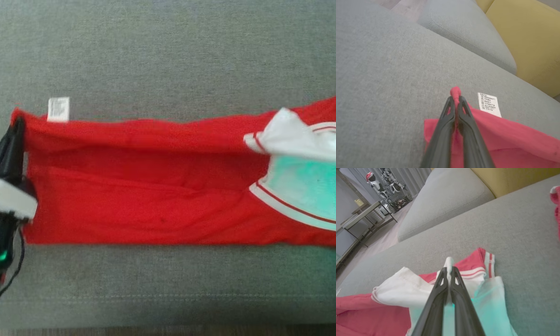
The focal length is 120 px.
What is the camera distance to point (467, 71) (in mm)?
244

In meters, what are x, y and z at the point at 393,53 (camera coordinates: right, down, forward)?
(-0.082, -0.047, 0.184)

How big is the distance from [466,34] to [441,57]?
323mm

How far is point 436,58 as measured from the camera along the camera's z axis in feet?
0.738

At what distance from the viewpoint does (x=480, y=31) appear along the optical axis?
0.573 meters

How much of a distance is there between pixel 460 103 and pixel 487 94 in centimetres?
14.7

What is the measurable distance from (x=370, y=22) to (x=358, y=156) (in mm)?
215

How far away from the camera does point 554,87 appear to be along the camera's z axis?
611mm

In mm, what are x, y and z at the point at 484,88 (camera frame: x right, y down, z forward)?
(73, 9, 230)

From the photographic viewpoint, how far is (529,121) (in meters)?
0.232

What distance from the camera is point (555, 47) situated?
0.531 metres

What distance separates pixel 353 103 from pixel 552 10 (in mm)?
1026

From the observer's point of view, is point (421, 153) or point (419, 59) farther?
point (419, 59)

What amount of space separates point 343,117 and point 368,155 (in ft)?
0.136

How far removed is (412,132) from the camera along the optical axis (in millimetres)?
121

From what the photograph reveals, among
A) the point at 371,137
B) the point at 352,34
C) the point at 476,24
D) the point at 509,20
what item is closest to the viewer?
the point at 371,137

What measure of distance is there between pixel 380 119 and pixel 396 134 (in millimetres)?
22

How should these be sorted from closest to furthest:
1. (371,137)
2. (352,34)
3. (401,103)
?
(371,137) < (401,103) < (352,34)

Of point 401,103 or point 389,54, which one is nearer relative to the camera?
point 401,103

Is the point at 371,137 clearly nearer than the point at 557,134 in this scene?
Yes

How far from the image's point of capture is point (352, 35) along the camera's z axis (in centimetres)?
17.2

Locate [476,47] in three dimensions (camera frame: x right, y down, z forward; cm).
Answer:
(12.4, -16.3, 51.2)

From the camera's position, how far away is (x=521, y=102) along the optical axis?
0.876 ft
